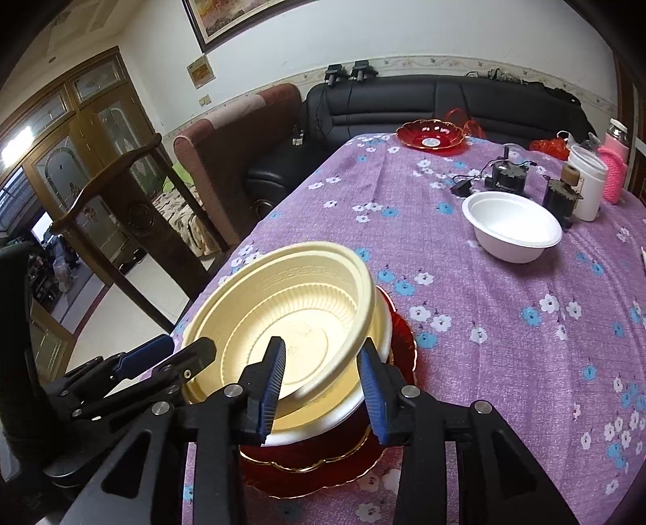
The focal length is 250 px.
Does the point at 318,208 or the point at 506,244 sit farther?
the point at 318,208

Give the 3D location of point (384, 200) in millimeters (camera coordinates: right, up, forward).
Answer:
(103, 124, 370)

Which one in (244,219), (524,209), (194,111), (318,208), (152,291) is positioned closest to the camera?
(524,209)

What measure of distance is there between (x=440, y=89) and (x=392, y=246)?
4.167ft

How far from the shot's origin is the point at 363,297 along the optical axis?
14.2cm

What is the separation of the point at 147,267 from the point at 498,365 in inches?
106.86

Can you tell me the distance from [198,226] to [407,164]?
1.387 m

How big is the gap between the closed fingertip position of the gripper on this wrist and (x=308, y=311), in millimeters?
75

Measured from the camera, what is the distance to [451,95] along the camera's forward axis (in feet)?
2.922

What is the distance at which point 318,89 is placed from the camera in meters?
1.245

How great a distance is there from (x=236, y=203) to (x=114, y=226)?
2147mm

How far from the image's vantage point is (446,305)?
22.8cm

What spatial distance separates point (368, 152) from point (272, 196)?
0.866 metres

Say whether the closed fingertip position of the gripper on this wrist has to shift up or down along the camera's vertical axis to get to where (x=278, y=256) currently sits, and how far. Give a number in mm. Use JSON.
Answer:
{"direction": "up", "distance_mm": 56}

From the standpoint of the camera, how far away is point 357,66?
108.7cm

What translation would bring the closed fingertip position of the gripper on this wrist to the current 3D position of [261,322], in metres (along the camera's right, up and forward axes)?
(-0.052, -0.002, 0.082)

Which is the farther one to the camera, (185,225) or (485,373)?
(185,225)

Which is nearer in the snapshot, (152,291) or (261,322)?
(261,322)

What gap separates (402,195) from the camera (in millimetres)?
368

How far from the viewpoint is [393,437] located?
0.063 m

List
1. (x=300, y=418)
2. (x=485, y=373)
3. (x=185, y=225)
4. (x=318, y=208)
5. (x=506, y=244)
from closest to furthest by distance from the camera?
(x=300, y=418) → (x=485, y=373) → (x=506, y=244) → (x=318, y=208) → (x=185, y=225)

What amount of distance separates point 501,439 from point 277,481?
0.149 meters

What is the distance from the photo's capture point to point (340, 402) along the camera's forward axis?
0.367 feet

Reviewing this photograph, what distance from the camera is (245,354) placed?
0.198 metres

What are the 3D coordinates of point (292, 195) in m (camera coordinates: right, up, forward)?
(-0.048, 0.155, 0.440)

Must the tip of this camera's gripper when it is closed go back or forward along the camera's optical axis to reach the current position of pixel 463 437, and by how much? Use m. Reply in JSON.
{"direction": "back", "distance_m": 0.070}

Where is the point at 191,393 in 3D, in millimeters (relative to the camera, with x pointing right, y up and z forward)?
(-84, -76, 135)
